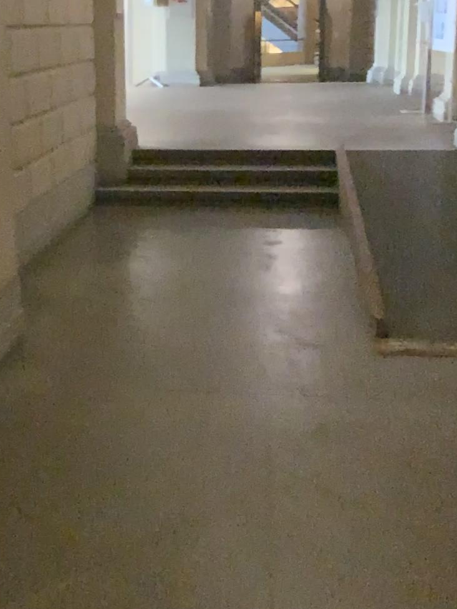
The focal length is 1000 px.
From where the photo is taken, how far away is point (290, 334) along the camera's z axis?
491 cm

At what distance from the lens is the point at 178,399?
13.4 feet

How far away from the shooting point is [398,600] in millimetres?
2704

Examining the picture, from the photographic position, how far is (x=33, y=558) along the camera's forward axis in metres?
2.84

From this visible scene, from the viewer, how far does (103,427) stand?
3.79m

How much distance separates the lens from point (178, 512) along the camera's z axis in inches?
124

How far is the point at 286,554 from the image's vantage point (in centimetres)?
292
